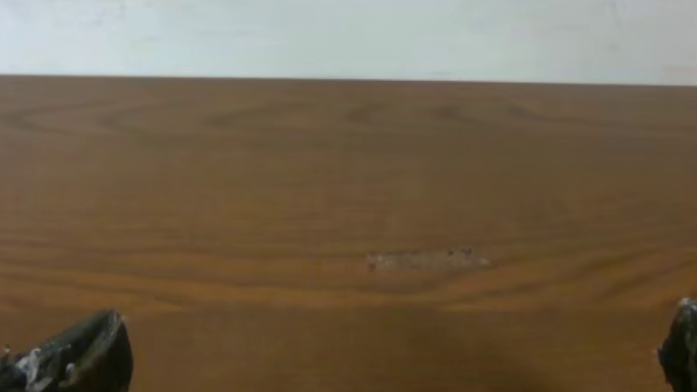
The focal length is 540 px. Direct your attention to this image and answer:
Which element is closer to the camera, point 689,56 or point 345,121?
point 345,121

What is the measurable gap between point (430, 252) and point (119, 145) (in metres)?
0.299

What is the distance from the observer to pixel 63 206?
1.361 feet

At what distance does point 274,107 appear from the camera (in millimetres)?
551

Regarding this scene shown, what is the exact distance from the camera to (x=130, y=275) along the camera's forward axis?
1.161ft

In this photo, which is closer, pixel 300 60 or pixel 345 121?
pixel 345 121

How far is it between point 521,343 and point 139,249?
0.255m

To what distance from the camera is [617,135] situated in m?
0.501

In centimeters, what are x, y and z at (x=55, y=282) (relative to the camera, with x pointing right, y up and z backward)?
(-18.2, -5.4, -34.9)

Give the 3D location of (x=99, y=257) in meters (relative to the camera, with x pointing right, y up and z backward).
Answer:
(-0.164, -0.040, -0.368)

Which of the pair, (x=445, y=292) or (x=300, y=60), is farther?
(x=300, y=60)

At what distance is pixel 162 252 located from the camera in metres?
0.371

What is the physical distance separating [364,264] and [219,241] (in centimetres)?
10.3

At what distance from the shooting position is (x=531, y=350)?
0.299 metres

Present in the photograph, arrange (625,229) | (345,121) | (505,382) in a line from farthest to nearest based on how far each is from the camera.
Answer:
(345,121), (625,229), (505,382)

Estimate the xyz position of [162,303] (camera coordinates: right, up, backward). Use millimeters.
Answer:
(-111, -65, -333)

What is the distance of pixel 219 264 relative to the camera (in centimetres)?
36.1

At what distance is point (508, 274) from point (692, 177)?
8.89 inches

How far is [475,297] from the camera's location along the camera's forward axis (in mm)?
333

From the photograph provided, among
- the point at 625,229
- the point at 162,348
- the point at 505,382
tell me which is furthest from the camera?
the point at 625,229

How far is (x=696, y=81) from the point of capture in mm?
598

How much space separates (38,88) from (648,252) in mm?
609

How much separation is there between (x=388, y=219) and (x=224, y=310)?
135mm
